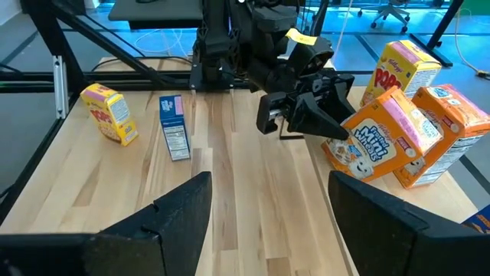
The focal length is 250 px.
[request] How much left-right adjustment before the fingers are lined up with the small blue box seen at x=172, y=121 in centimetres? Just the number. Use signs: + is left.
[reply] 15.3
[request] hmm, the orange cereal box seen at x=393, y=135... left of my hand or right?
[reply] right
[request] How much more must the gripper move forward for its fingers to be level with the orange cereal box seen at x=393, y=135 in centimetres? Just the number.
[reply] 14.9
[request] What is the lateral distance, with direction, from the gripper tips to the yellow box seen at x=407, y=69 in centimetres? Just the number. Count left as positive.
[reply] -21.2
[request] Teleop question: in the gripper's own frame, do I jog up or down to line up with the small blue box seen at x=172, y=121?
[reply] down
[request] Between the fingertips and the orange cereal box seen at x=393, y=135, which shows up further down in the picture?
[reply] The fingertips
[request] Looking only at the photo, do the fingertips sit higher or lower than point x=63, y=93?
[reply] Lower
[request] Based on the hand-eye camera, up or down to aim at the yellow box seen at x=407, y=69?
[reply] up
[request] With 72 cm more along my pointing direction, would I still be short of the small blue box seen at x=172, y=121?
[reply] No
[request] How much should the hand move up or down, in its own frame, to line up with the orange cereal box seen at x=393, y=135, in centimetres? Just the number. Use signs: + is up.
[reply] -3.3
